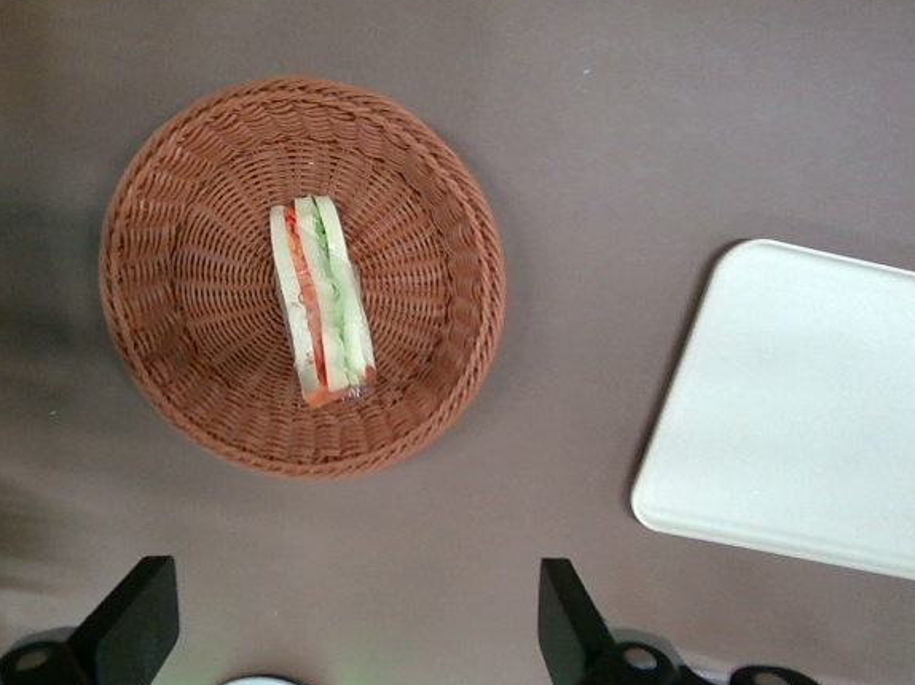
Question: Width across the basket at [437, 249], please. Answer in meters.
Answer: 0.293 meters

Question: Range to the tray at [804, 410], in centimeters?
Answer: 52.4 centimeters

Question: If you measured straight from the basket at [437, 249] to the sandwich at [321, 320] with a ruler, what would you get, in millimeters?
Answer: 121 millimeters

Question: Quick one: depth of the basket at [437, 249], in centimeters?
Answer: 47.5 centimeters

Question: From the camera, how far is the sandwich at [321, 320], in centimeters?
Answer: 40.7 centimeters

